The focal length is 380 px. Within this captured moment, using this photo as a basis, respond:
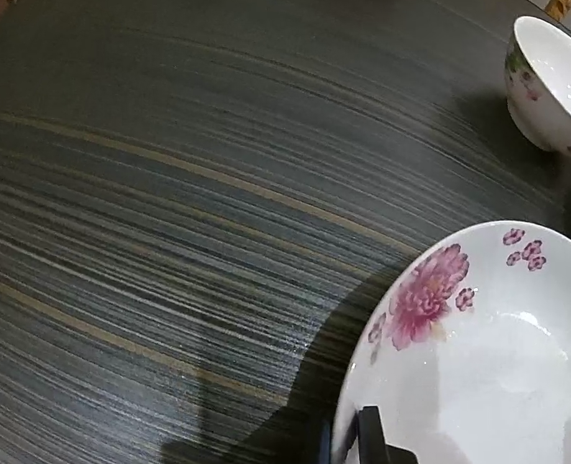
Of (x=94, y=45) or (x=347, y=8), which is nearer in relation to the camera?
(x=94, y=45)

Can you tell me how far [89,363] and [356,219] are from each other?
0.415ft

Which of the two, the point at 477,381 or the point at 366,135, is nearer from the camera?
the point at 477,381

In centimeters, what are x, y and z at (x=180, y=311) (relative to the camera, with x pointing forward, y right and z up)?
(14.0, -4.1, -2.9)

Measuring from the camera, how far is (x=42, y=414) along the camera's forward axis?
0.12m

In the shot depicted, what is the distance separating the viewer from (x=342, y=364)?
0.14m

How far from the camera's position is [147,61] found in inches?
7.35

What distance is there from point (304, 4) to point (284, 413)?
241mm

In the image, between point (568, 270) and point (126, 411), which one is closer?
point (126, 411)

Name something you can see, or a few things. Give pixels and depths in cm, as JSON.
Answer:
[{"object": "purple peony", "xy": [424, 298], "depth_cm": 13.7}, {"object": "dark streaked round table", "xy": [133, 207], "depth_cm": 15.4}]

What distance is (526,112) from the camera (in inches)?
7.25

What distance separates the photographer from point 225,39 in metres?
0.20

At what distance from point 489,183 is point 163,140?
16.8 centimetres

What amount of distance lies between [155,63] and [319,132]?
99 millimetres

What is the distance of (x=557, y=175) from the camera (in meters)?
0.20

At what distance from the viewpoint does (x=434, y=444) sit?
12.8 centimetres

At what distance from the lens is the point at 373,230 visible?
165 mm

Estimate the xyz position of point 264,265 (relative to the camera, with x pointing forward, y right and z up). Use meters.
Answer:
(0.152, -0.008, -0.013)
